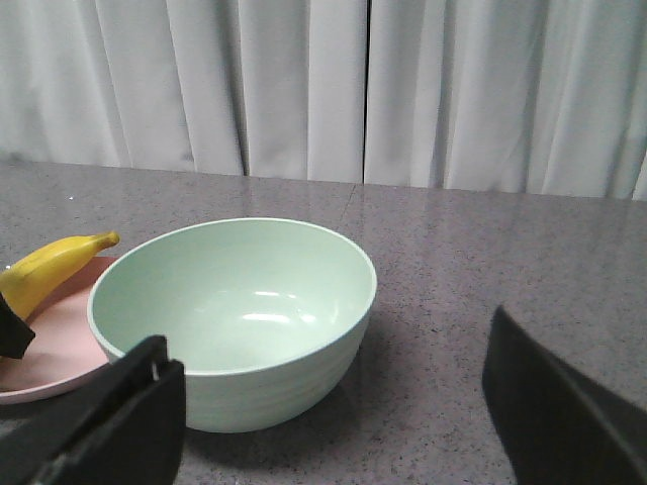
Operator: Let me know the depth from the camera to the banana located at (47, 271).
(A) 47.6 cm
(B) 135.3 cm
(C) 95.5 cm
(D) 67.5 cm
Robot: A
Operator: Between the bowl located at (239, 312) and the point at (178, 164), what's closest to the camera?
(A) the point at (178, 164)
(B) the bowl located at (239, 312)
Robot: B
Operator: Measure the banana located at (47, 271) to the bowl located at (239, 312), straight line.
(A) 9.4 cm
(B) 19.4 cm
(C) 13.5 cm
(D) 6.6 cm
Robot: B
